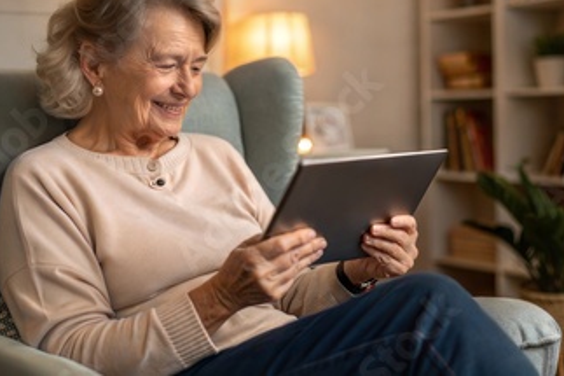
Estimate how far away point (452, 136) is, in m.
3.600
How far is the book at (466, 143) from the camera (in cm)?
353.9
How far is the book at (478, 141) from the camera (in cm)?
349.9
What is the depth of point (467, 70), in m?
3.482
